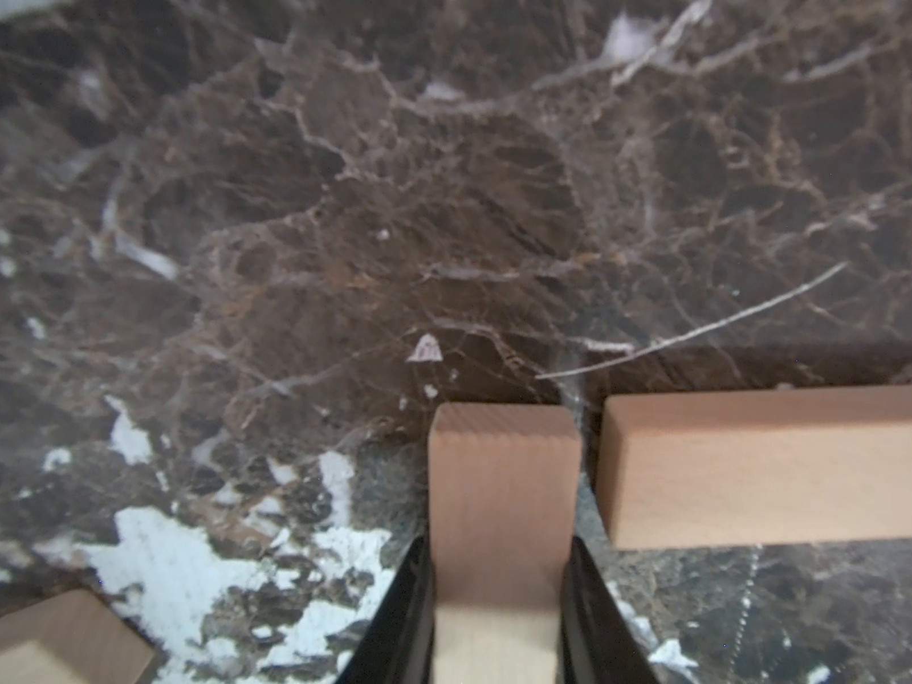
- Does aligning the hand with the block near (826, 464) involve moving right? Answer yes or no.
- yes
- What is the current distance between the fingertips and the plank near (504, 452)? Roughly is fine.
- 4 cm
